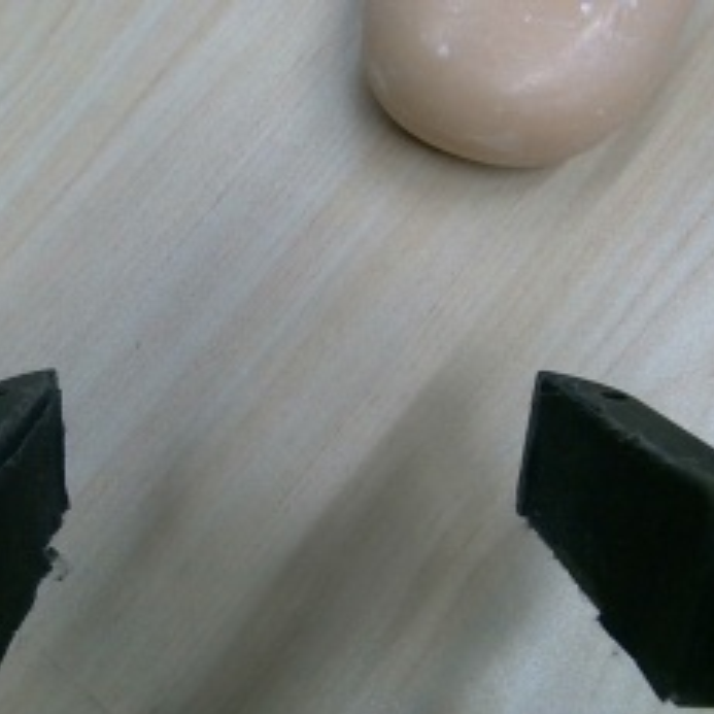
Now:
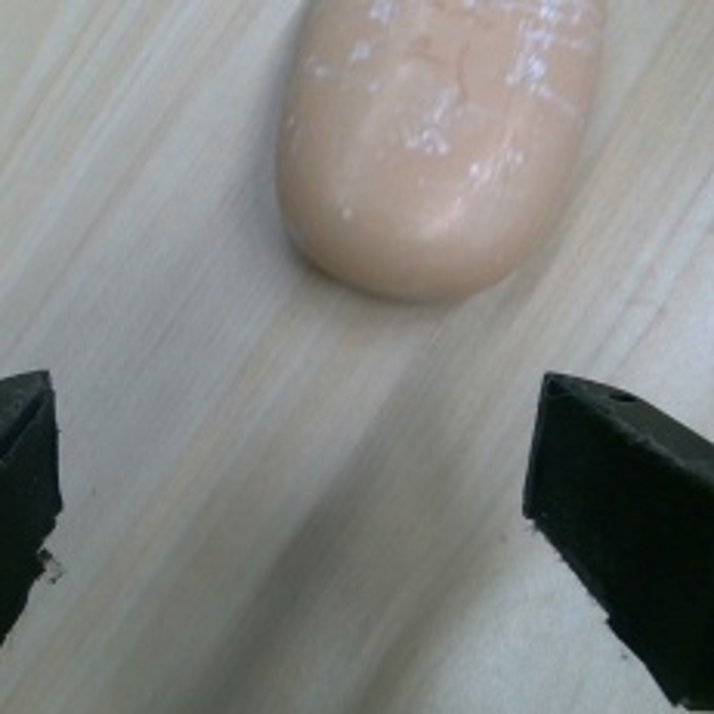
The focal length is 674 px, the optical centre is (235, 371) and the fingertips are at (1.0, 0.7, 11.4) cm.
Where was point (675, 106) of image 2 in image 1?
out of view
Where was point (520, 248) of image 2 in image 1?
[626, 102]
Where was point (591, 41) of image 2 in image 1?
out of view
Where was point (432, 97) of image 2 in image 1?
out of view
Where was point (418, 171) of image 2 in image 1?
[525, 6]
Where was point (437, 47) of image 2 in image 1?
out of view
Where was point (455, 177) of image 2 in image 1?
[565, 16]
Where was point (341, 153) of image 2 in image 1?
out of view
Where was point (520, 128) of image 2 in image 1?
out of view
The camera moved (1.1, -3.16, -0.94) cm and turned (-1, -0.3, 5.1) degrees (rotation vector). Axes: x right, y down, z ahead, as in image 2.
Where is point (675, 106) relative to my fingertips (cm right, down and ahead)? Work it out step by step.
In image 1: out of view, so can't triangulate
Depth ≈ 14.5 cm
Right of the camera ≈ 9.6 cm
Down from the camera ≈ -5.8 cm
From the fingertips = (right, down, depth) - fingertips = (9.6, -5.8, 14.5) - (1.0, 0.7, 11.4) = (8.6, -6.5, 3.1) cm
Between the fingers? no
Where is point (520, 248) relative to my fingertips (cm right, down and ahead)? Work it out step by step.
In image 1: (626, 102)
Lens distortion: small
Corrected for the turn = (626, 102) rotated by (1, 0.3, -5.1) degrees = (607, 53)
Parallax in y = 53 - 248 = -195 px
Pixels from centre = 53 - 371 = -318 px
Depth = (focal length × move down - pixels from centre × move ahead) / parallax = (674 × (-3.16) - (-318) × (-0.94)) / (-195) = (-2129.84 - 298.92) / (-195) = -2428.76 / (-195) = 12.5 cm
Right of the camera = (x - centre x) × depth / focal length = (520 - 235) × 12.5 / 674 = 5.3 cm
Down from the camera = (y - centre y) × depth / focal length = (248 - 371) × 12.5 / 674 = -2.3 cm
From the fingertips = (right, down, depth) - fingertips = (5.3, -2.3, 12.5) - (1.0, 0.7, 11.4) = (4.3, -3.0, 1.1) cm
Between the fingers? no
